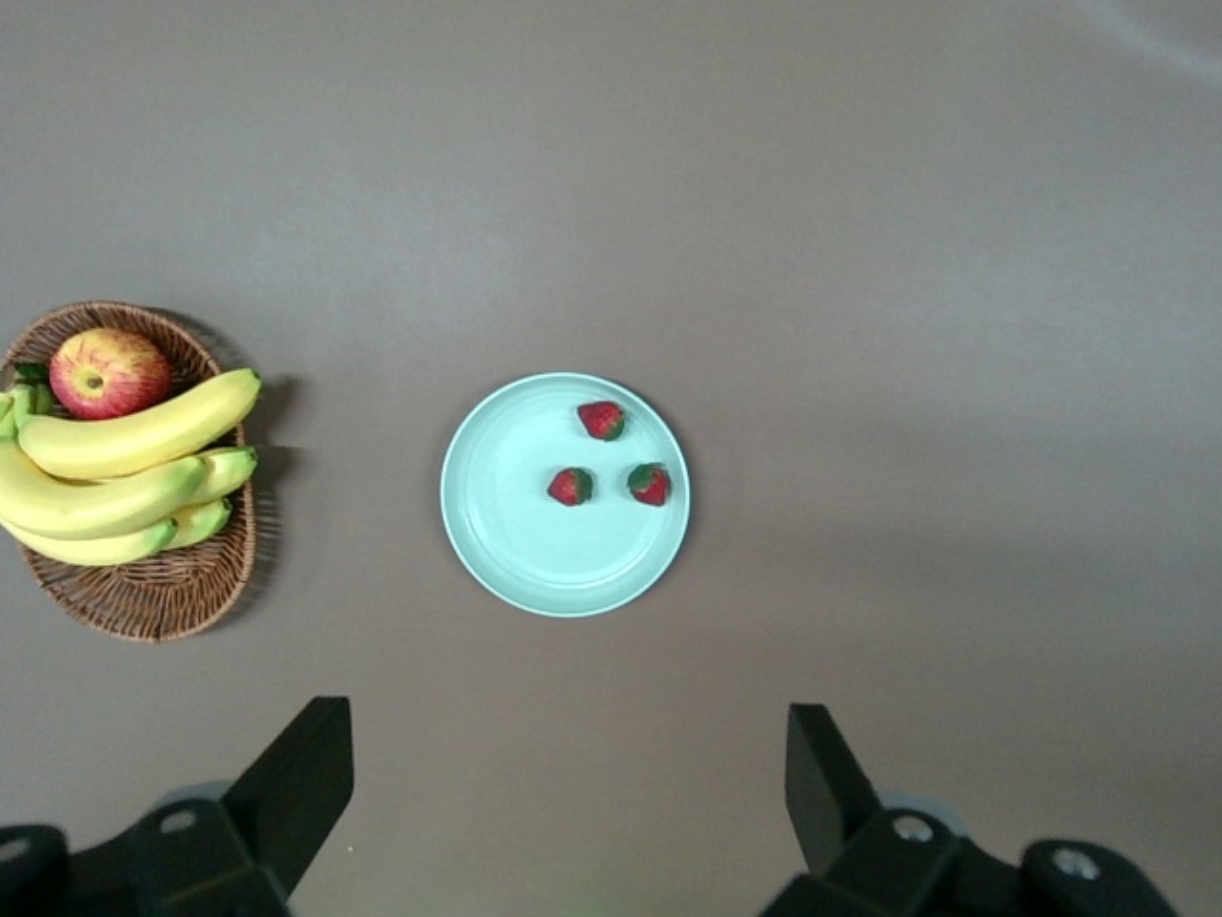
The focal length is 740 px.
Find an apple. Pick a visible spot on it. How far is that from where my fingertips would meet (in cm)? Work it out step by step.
Where the fingertips would meet: pixel (570, 746), depth ≈ 16.4 cm
Apple: pixel (107, 371), depth ≈ 53.5 cm
Forward = object depth - fingertip depth = 53.5 - 16.4 = 37.1 cm
Right of the fingertips ≈ -36.1 cm
Down from the fingertips ≈ -13.2 cm
Distance = sqrt(forward^2 + right^2 + down^2) = sqrt(37.1^2 + (-36.1)^2 + (-13.2)^2) = 53.4 cm
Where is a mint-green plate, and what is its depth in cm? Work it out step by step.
Location: (562, 562)
Opposite edges: (442, 494), (690, 494)
Apparent size = 690 - 442 = 248 px
True size ≈ 19.8 cm
Distance from the camera = focal length * true size / apparent size = 740 * 19.8 / 248 = 59.1 cm
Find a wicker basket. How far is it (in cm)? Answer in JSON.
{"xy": [163, 597], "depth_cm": 62.9}
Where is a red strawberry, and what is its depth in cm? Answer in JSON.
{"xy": [600, 415], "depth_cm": 57.5}
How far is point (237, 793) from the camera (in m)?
0.116
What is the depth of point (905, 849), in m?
0.100
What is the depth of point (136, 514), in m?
0.527
